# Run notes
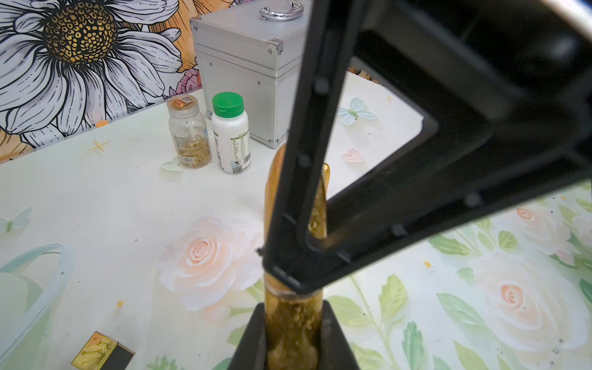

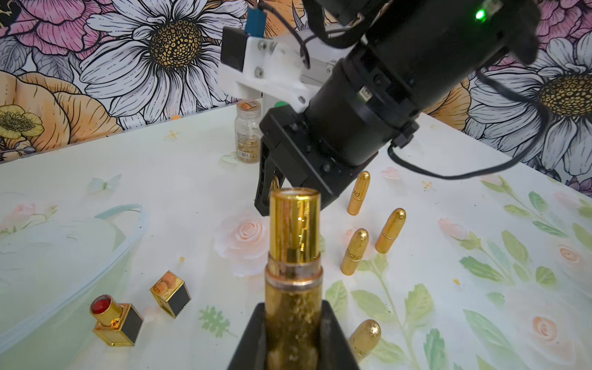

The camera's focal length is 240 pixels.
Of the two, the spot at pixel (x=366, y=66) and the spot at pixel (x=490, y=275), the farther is the spot at pixel (x=490, y=275).
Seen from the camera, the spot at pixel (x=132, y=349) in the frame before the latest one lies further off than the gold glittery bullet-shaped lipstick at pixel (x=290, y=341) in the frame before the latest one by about 15.6 centimeters.
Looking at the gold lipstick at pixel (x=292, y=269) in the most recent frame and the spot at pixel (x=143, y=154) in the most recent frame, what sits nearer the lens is the gold lipstick at pixel (x=292, y=269) in the most recent frame.
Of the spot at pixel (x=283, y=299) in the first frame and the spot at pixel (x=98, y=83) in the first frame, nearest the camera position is the spot at pixel (x=283, y=299) in the first frame.
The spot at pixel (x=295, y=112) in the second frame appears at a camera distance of 17.0 centimeters.
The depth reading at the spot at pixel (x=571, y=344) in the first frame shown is 26.5 centimeters.
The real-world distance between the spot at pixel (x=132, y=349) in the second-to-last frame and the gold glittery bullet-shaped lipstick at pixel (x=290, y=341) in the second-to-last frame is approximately 23.8 centimeters.
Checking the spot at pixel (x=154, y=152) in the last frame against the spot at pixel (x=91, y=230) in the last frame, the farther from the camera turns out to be the spot at pixel (x=154, y=152) in the last frame.
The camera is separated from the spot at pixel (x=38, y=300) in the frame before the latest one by 25.0 centimeters.
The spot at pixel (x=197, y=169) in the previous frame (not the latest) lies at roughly 38.7 centimeters from the camera.
